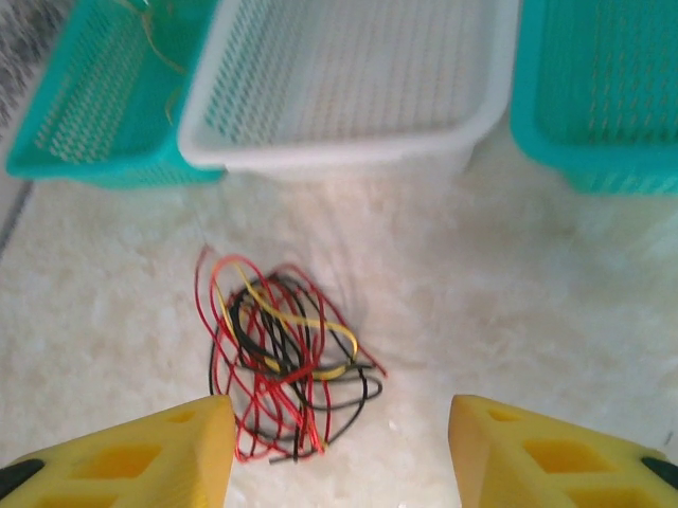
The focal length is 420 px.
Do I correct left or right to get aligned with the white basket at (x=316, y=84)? Left.
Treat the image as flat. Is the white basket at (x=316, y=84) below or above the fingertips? The white basket at (x=316, y=84) appears above the fingertips in the image.
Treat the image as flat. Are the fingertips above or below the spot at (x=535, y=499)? In the image, the fingertips are above the spot at (x=535, y=499).
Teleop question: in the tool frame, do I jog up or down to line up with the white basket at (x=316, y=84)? Shift up.
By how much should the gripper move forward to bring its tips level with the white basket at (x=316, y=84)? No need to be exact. About 42 centimeters along the axis.
